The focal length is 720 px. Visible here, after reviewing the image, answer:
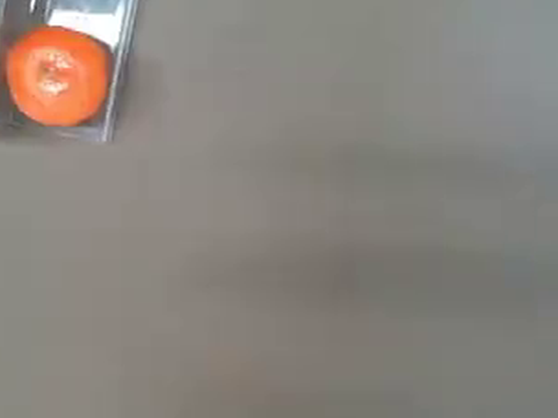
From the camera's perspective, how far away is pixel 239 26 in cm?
59.0

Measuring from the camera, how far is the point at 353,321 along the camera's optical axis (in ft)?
2.12

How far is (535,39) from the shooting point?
61.8 cm

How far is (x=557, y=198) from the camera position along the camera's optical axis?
0.65 m

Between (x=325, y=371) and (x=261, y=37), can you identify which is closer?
(x=261, y=37)

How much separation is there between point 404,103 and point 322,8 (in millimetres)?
106

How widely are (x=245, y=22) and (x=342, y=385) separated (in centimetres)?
33.4

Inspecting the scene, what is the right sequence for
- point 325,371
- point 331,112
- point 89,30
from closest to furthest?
point 89,30 → point 331,112 → point 325,371

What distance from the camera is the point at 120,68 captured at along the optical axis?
0.57m

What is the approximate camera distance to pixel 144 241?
24.21 inches

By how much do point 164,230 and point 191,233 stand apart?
24mm

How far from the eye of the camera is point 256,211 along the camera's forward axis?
2.034 feet

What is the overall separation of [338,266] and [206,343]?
0.448ft

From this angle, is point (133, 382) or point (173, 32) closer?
point (173, 32)

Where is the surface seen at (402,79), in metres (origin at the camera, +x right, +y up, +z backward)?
(0.103, 0.109, -0.612)

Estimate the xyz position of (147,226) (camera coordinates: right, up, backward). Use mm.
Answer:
(-115, -15, -613)

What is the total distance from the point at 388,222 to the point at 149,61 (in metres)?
0.25

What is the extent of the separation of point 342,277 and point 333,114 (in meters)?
0.14

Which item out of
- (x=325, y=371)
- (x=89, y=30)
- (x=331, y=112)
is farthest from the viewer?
(x=325, y=371)

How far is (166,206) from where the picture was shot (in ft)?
2.01

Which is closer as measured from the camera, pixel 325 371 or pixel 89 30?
pixel 89 30

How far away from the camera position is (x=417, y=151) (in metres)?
0.62

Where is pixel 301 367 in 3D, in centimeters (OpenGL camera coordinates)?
(2.0, -14.4, -65.1)
